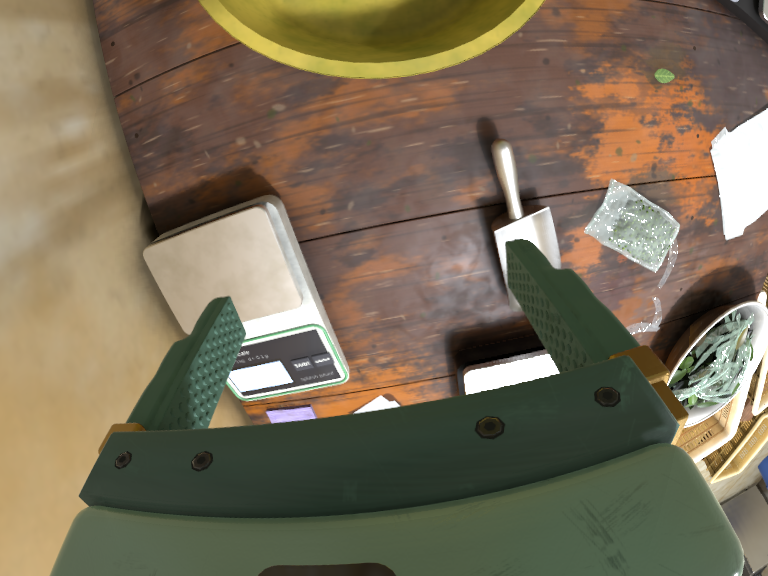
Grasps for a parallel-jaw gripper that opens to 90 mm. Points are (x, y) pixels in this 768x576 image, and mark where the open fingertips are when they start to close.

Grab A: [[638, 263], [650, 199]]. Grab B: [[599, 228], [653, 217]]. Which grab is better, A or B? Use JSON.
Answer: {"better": "A", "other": "finger_hits_object"}

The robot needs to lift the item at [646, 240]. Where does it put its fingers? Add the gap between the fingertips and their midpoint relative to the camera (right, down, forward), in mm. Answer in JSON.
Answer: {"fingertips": [[623, 259], [655, 199]], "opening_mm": 90, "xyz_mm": [329, -75, 424]}

